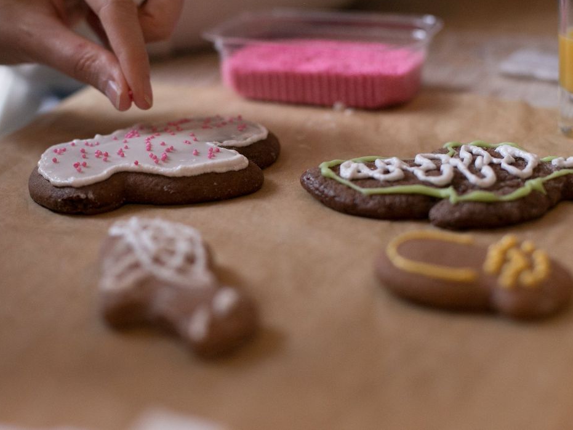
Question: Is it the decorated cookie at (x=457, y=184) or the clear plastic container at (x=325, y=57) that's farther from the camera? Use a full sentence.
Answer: Checking the decorated cookie at (x=457, y=184) against the clear plastic container at (x=325, y=57), the farther from the camera turns out to be the clear plastic container.

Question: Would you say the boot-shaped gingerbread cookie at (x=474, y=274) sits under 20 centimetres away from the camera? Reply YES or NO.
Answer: NO

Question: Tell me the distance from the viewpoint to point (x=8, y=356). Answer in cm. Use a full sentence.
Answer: Relative to the camera, point (x=8, y=356) sits at a depth of 34.7 centimetres.

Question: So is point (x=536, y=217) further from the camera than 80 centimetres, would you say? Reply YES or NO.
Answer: NO

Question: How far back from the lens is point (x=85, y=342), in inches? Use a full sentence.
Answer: Along the camera's viewing axis, point (x=85, y=342) is 13.7 inches out.

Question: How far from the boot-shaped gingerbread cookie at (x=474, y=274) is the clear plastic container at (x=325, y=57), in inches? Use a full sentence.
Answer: As the crow flies, the clear plastic container at (x=325, y=57) to the boot-shaped gingerbread cookie at (x=474, y=274) is 7.9 inches.

